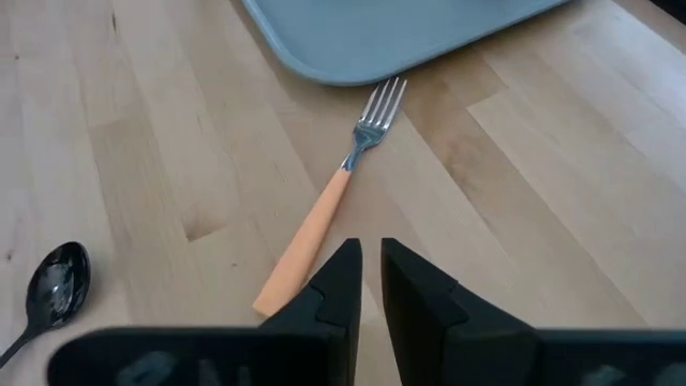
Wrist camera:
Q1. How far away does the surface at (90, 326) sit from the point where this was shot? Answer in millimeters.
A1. 212 mm.

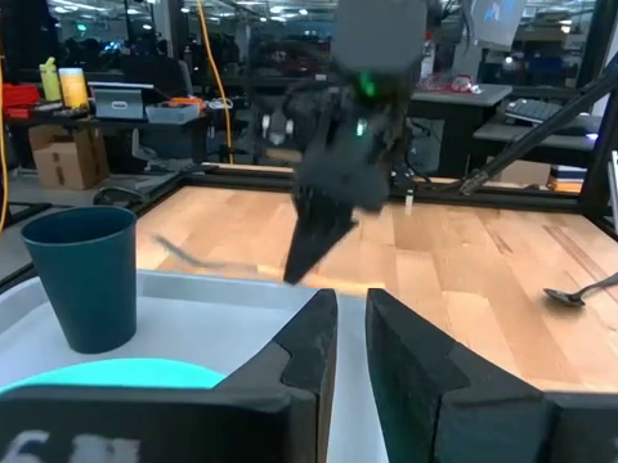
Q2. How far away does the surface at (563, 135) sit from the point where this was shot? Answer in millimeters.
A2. 1048 mm.

